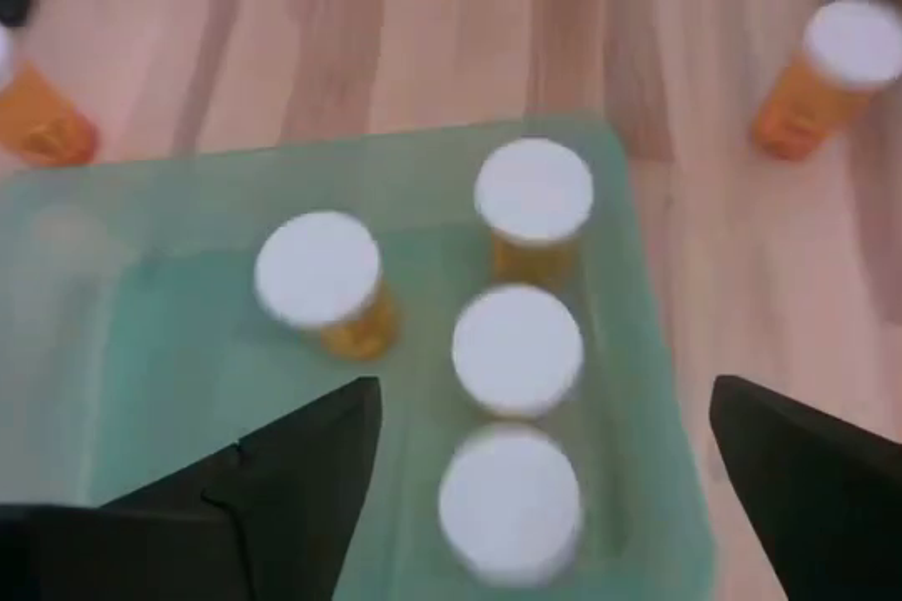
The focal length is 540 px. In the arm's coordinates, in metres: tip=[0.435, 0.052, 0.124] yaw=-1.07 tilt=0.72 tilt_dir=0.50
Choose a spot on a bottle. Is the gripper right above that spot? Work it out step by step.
Bottle: pixel (506, 484)
Going straight down, the gripper lands at: (530, 435)
Error right in the image: about -0.007 m
Error up in the image: about -0.015 m
Image right, in the arm's axes = (cos(yaw), sin(yaw)) = (cos(-1.07), sin(-1.07)) = (0.480, -0.877)
Image up, in the arm's axes = (-sin(yaw), cos(yaw)) = (0.877, 0.480)
Move = error right * image right + error up * image up = -0.007 * (0.480, -0.877) + (-0.015) * (0.877, 0.480) = (-0.017, -0.001) m
Goal = tip + move = (0.435, 0.052) + (-0.017, -0.001) = (0.418, 0.051) m
Length of the move = sqrt((-0.017)^2 + (-0.001)^2) = 0.017 m
Lined up (within 0.02 m)? 0.017 < 0.02, so yes
